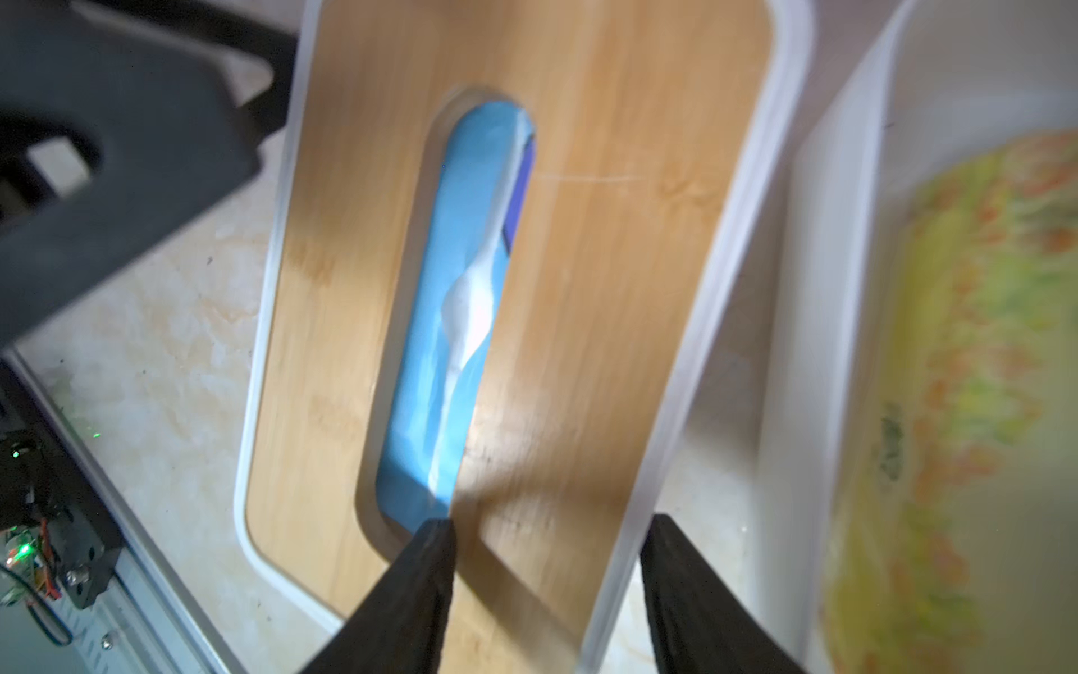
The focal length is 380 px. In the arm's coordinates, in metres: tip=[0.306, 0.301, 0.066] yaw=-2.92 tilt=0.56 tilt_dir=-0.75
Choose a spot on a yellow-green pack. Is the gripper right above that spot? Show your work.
Yellow-green pack: pixel (962, 350)
Going straight down, the gripper lands at: (544, 547)
Error right in the image ≈ 0.079 m
Error up in the image ≈ 0.048 m
Image right, in the arm's axes = (cos(yaw), sin(yaw)) = (cos(-2.92), sin(-2.92)) = (-0.976, -0.220)
Image up, in the arm's axes = (-sin(yaw), cos(yaw)) = (0.220, -0.976)
Move = error right * image right + error up * image up = 0.079 * (-0.976, -0.220) + 0.048 * (0.220, -0.976) = (-0.067, -0.064) m
New position = tip + move = (0.306, 0.301) + (-0.067, -0.064) = (0.239, 0.237) m
Distance to move = sqrt((-0.067)^2 + (-0.064)^2) = 0.093 m
Lined up (within 0.02 m)? 0.093 >= 0.02, so no
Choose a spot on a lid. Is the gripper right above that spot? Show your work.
Lid: pixel (613, 292)
Going straight down, the gripper lands at: (544, 547)
Error right in the image ≈ 0.018 m
Error up in the image ≈ 0.058 m
Image right, in the arm's axes = (cos(yaw), sin(yaw)) = (cos(-2.92), sin(-2.92)) = (-0.976, -0.220)
Image up, in the arm's axes = (-sin(yaw), cos(yaw)) = (0.220, -0.976)
Move = error right * image right + error up * image up = 0.018 * (-0.976, -0.220) + 0.058 * (0.220, -0.976) = (-0.005, -0.061) m
New position = tip + move = (0.306, 0.301) + (-0.005, -0.061) = (0.301, 0.240) m
Distance to move = sqrt((-0.005)^2 + (-0.061)^2) = 0.061 m
Lined up (within 0.02 m)? 0.061 >= 0.02, so no
